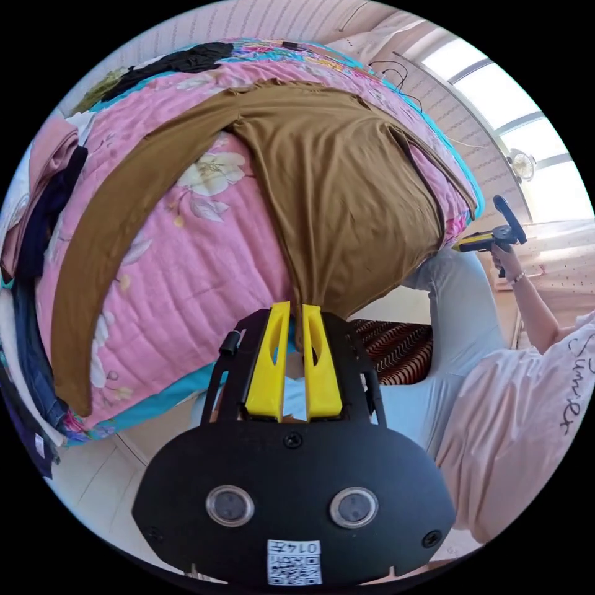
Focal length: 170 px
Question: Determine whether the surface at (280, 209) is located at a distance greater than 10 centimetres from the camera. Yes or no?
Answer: yes

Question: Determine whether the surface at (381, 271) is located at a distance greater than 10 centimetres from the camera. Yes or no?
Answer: yes

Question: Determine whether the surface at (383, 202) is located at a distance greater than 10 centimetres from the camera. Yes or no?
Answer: yes

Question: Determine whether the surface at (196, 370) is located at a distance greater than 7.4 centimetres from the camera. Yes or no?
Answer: yes

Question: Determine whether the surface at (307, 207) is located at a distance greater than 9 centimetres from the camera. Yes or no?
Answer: yes

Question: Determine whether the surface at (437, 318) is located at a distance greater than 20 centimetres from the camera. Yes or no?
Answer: yes

